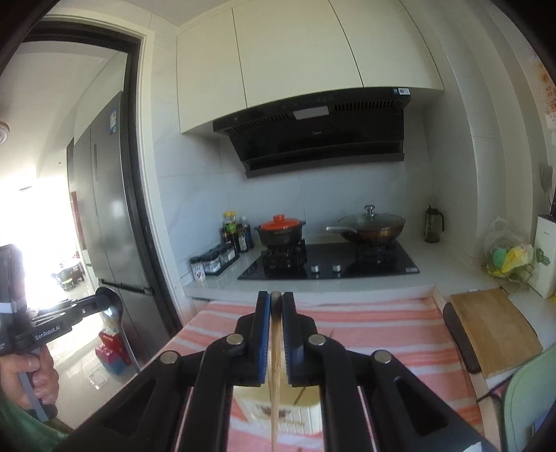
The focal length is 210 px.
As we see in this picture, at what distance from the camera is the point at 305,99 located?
0.721m

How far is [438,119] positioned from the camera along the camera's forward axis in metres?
0.658

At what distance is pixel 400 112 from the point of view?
0.732 metres

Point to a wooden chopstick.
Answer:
(275, 389)

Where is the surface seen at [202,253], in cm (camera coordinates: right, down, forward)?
(-38.0, 6.9, 107.8)

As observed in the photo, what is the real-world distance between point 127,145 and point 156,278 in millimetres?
614

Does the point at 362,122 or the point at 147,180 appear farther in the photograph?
the point at 362,122

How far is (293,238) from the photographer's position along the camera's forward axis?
3.230ft

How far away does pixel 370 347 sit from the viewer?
46.9cm

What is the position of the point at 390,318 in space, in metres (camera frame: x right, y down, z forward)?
(0.357, 0.239, 0.555)

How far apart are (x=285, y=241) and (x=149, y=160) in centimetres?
70.1

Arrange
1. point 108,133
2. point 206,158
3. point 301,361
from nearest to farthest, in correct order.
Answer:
point 301,361
point 108,133
point 206,158

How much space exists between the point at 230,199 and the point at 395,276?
1057 millimetres

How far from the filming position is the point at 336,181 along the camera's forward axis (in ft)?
3.705

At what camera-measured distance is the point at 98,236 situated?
101.2 centimetres

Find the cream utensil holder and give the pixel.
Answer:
[278,414]

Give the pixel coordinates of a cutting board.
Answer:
(493,327)

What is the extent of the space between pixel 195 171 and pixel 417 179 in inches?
48.35

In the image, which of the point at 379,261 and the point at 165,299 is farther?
the point at 165,299

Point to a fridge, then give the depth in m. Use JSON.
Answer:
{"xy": [104, 226], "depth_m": 0.953}

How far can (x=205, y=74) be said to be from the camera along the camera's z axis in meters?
0.785
